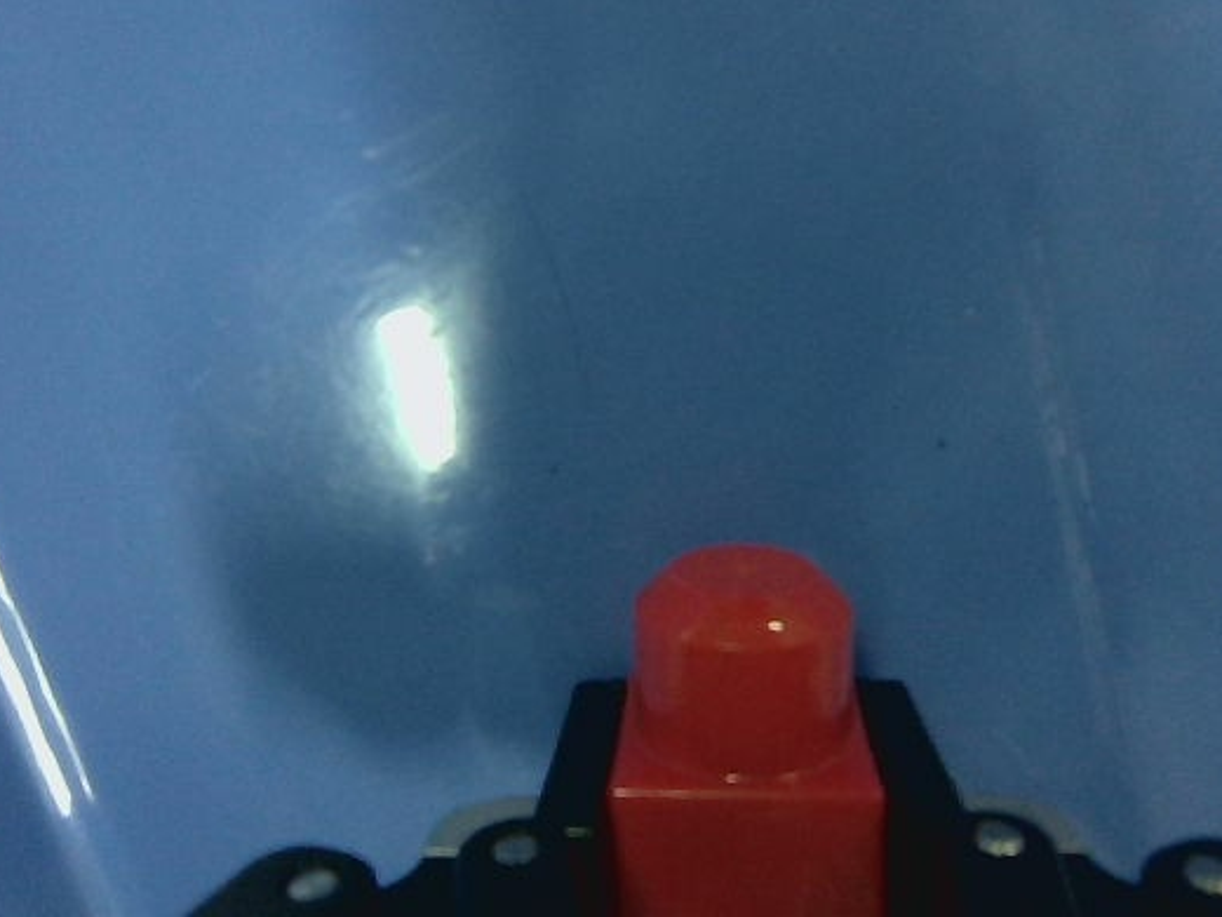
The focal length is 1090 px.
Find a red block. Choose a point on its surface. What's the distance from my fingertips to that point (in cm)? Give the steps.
Where the fingertips would meet: at (734, 748), depth ≈ 16.0 cm
Red block: at (746, 793), depth ≈ 12.0 cm
Forward = object depth - fingertip depth = 12.0 - 16.0 = -4.0 cm
Right of the fingertips ≈ -0.2 cm
Down from the fingertips ≈ -0.9 cm
Distance = sqrt(forward^2 + right^2 + down^2) = sqrt((-4.0)^2 + (-0.2)^2 + (-0.9)^2) = 4.1 cm
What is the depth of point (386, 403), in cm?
14.5
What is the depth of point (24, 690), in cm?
14.6
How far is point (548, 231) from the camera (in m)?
0.143
